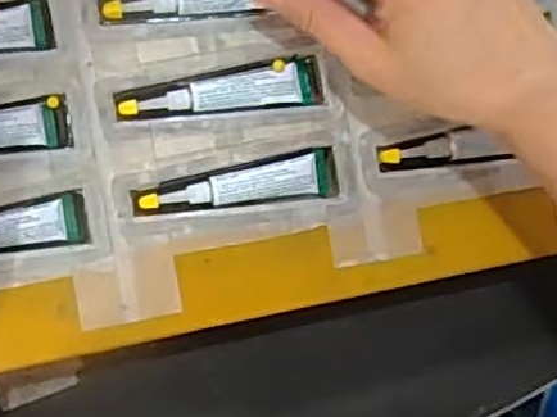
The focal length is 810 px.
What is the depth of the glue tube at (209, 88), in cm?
35.4
